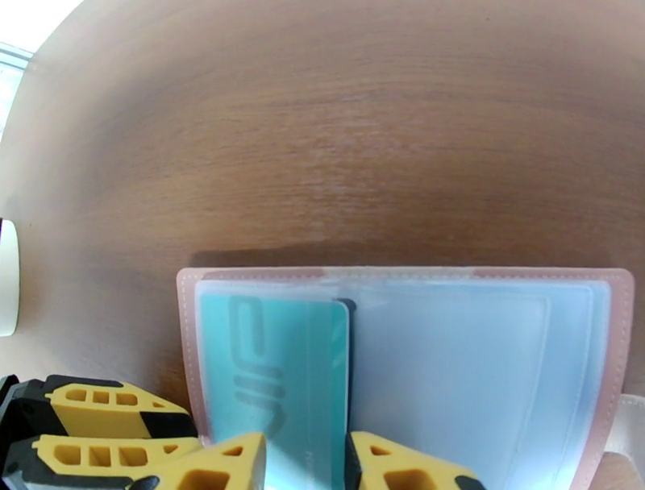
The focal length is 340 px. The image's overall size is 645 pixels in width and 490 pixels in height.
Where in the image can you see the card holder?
(619, 347)

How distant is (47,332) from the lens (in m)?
0.183

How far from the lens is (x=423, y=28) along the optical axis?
9.5 centimetres

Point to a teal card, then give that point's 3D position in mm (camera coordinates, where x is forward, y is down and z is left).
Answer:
[274,355], at (103, 27, 13)

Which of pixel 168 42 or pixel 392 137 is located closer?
pixel 392 137

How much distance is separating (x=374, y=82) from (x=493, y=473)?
137mm

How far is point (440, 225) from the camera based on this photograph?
96 mm

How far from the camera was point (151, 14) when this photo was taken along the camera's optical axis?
0.153 meters

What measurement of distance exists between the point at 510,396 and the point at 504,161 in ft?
0.235

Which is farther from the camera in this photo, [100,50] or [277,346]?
[100,50]

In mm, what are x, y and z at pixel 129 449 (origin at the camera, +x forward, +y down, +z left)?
(77, 53, 55)

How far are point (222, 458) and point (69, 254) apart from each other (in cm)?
17.2

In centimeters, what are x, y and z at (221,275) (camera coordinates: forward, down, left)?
(12.3, 0.3, 3.5)

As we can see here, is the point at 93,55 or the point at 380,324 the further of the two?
the point at 93,55

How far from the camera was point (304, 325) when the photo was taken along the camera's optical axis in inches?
3.90

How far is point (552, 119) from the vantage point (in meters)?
0.081

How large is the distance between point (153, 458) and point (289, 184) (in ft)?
0.324

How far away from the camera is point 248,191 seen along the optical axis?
119 millimetres

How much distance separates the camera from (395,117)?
0.100 m
